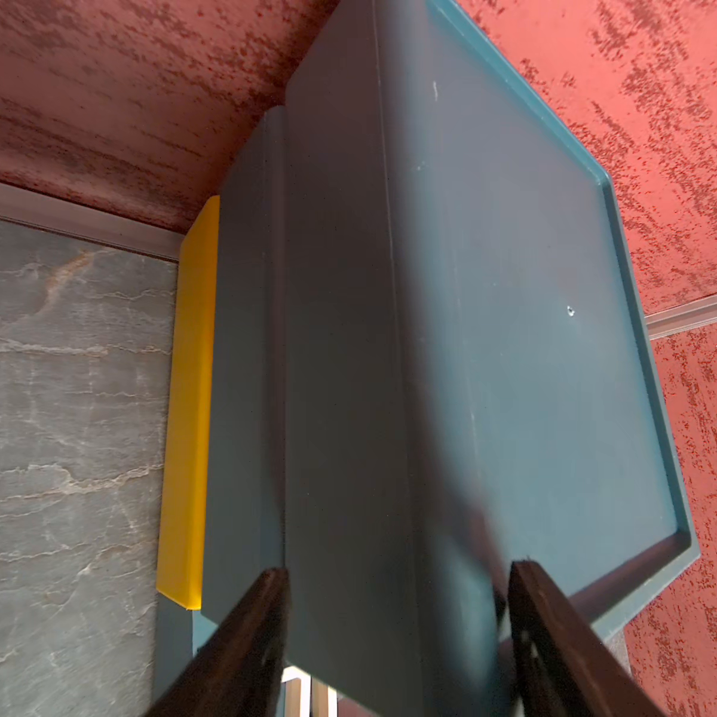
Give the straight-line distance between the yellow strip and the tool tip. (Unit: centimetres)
15.9 centimeters.
